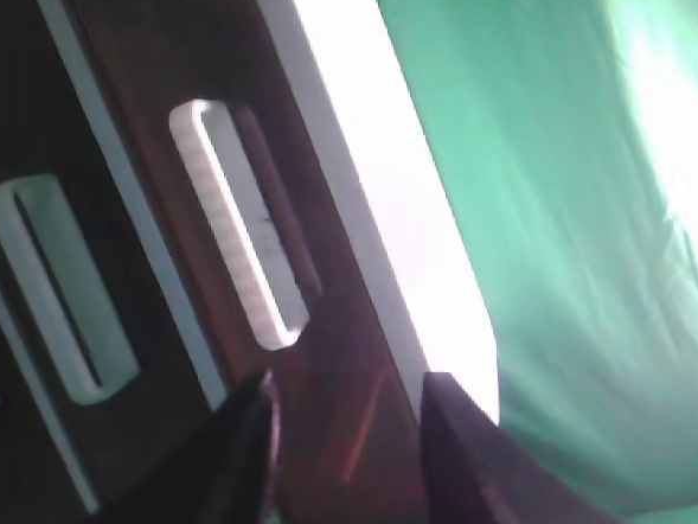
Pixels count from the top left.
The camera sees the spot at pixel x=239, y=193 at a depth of 23 centimeters.
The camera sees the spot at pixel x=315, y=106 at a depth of 23 centimeters.
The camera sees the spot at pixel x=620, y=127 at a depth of 40 centimeters.
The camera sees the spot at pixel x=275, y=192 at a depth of 24 centimeters.
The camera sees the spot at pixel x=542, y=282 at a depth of 44 centimeters.
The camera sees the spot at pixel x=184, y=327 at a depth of 26 centimeters.
